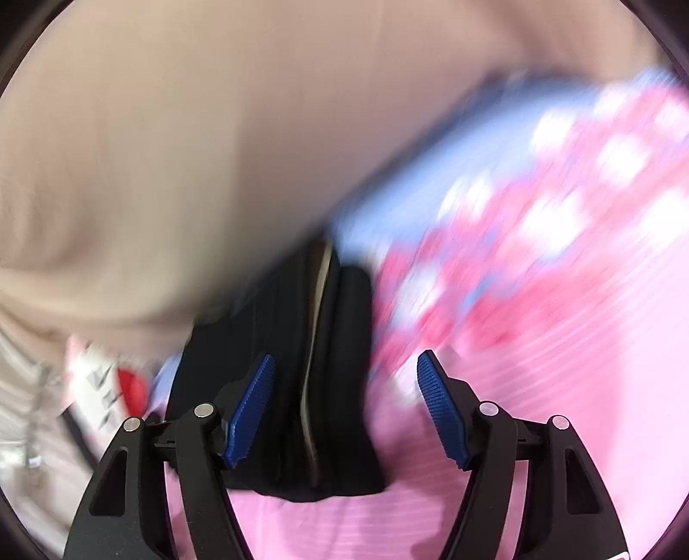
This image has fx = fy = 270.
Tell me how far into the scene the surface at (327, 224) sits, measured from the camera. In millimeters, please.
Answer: roughly 265 mm
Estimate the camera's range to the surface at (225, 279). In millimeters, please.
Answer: roughly 262 mm
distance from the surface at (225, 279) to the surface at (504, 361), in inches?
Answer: roughly 10.2 in
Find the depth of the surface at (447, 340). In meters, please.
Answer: roughly 0.131 m
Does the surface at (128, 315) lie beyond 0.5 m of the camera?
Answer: no
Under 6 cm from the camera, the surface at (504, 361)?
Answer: no
